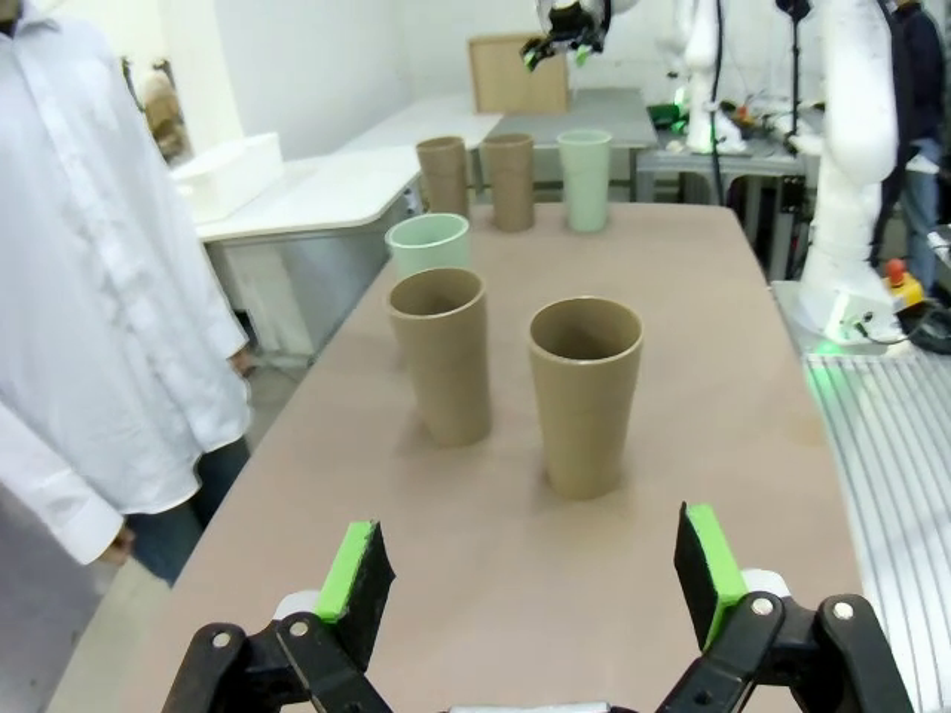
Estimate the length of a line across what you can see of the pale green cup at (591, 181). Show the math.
Physical size ≈ 7.4 cm
Edges: (563, 181), (608, 181)
Size in pixels = 608 - 563 = 45 px
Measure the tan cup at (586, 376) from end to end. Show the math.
Physical size ≈ 17.3 cm
Edges: (586, 297), (586, 498)
Size in pixels = 498 - 297 = 201 px
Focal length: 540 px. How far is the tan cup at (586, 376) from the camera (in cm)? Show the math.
Depth = focal length · physical size / size in pixels = 540 · 17.3 / 201 = 46.5 cm
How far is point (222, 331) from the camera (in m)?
0.774
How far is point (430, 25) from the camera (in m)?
2.840
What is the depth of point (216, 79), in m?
1.664
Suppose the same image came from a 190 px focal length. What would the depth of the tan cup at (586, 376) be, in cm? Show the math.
Depth = focal length · physical size / size in pixels = 190 · 17.3 / 201 = 16.4 cm
